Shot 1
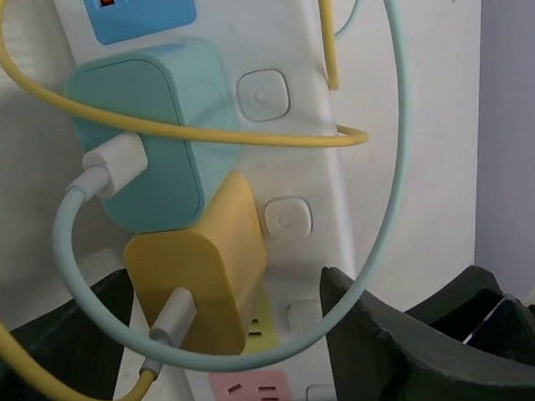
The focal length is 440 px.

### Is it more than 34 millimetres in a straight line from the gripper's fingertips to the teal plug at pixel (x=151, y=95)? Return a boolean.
true

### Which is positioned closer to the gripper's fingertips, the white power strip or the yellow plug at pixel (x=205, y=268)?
the yellow plug

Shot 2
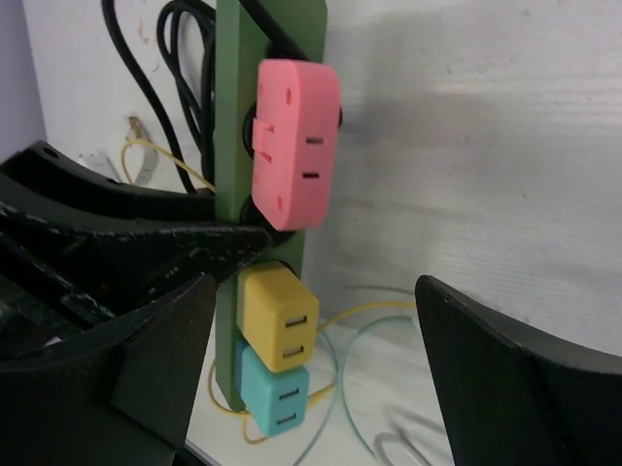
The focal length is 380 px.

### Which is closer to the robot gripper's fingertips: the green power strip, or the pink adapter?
the pink adapter

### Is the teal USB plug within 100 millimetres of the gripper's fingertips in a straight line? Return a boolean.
true

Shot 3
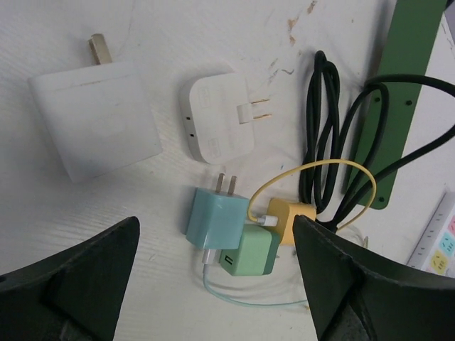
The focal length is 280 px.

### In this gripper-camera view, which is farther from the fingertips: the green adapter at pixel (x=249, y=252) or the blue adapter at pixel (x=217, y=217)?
the green adapter

